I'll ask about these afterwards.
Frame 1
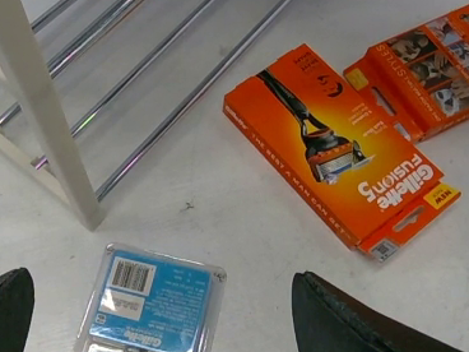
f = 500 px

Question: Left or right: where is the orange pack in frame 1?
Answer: right

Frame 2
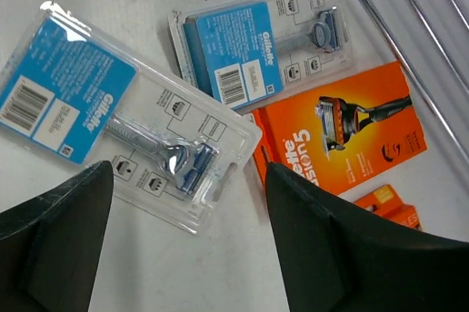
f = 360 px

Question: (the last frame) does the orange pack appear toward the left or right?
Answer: right

